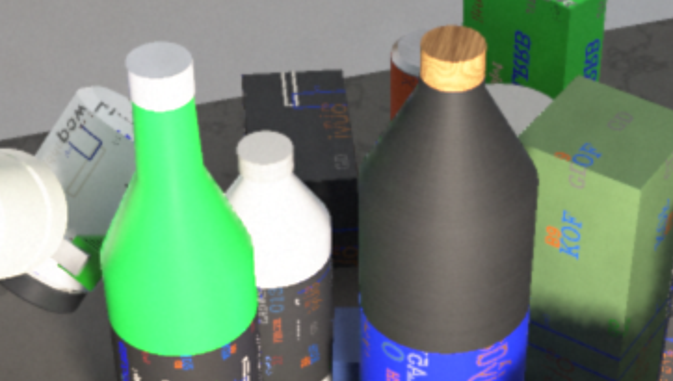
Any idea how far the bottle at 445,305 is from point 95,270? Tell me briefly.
The bottle at 445,305 and point 95,270 sit about 0.202 m from each other.
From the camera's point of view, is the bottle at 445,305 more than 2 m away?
no
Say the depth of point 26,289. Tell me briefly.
Point 26,289 has a depth from the camera of 1.046 m.
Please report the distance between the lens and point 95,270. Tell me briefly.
Relative to the camera, point 95,270 sits at a depth of 0.964 m.
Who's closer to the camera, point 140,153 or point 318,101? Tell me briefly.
In the comparison between point 140,153 and point 318,101, the closer to the camera is point 140,153.
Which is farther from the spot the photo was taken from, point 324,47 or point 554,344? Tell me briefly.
Depth comparison of point 324,47 and point 554,344: the farther is point 324,47.
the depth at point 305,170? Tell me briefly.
The estimated depth of point 305,170 from the camera is 1.135 m.
